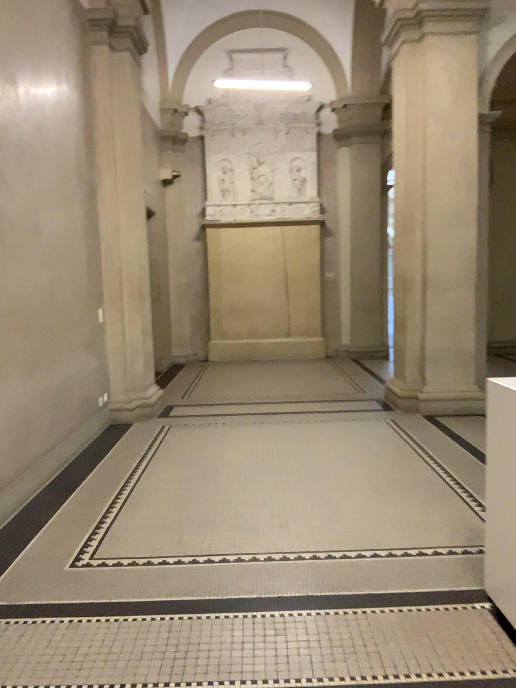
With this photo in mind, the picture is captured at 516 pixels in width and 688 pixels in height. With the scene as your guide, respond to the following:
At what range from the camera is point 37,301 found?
167 inches

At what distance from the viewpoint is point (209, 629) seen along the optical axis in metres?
2.41

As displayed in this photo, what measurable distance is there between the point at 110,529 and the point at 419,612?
6.00 ft

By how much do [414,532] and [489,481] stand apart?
89 cm

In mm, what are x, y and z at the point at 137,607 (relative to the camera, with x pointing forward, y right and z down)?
(2582, -546, 1188)

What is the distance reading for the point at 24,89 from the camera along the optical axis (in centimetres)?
403

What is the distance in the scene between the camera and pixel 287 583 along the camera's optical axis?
2754 mm

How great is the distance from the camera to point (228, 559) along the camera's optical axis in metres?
3.01

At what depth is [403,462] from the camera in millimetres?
4477

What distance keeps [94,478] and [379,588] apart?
95.8 inches

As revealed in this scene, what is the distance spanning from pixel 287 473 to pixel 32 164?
9.63 ft

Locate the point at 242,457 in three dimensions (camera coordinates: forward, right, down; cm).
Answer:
(476, -14, 95)

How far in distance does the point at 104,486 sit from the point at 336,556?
1904 millimetres

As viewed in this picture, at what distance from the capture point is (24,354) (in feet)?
13.1

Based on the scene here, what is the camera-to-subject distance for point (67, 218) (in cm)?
493

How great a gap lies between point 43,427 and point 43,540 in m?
1.12

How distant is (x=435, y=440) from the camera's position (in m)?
4.98

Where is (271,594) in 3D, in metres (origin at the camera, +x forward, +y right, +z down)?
(2.66, 0.06, 1.16)
